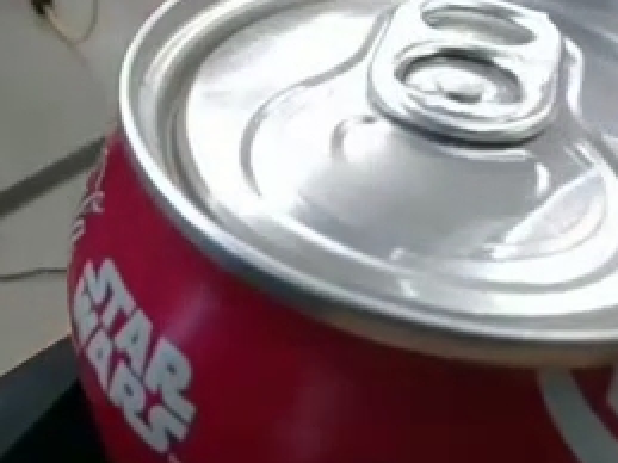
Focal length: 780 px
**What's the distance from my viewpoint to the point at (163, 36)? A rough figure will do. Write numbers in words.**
eight centimetres

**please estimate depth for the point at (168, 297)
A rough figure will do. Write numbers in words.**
seven centimetres

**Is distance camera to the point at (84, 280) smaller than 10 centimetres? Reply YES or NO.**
YES

